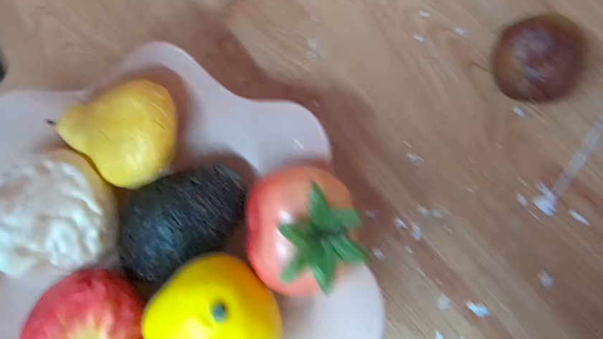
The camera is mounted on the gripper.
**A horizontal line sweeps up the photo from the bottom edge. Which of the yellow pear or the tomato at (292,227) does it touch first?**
The tomato.

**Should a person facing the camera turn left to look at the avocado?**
No.

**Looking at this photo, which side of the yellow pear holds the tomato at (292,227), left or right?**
Right.

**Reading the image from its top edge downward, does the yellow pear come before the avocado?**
Yes.

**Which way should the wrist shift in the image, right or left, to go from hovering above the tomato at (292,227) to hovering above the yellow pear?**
Left.

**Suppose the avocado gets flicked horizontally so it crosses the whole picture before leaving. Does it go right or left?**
Right.

